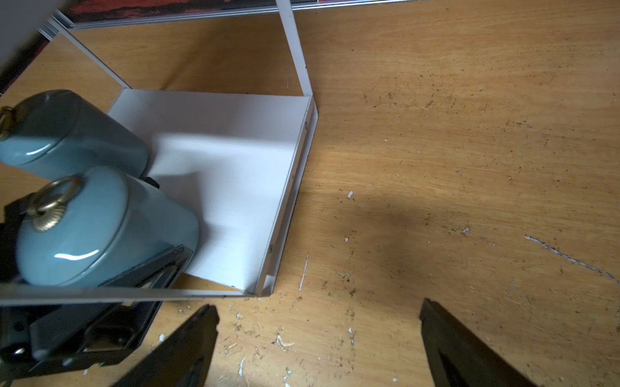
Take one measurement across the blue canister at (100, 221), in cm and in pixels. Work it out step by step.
Actual size ~ 6.3 cm
Edges: (84, 174), (118, 274)
Size in the image = sqrt((118 - 84)**2 + (274 - 174)**2) = 106 px
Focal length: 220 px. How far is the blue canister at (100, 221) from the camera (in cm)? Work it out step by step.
Depth = focal length * actual size / size in the image = 220 * 6.3 / 106 = 13.1 cm
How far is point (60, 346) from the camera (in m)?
0.12
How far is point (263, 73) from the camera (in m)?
0.33
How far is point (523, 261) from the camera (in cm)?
18.2
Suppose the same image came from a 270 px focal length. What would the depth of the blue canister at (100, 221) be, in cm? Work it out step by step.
Depth = focal length * actual size / size in the image = 270 * 6.3 / 106 = 16.0 cm
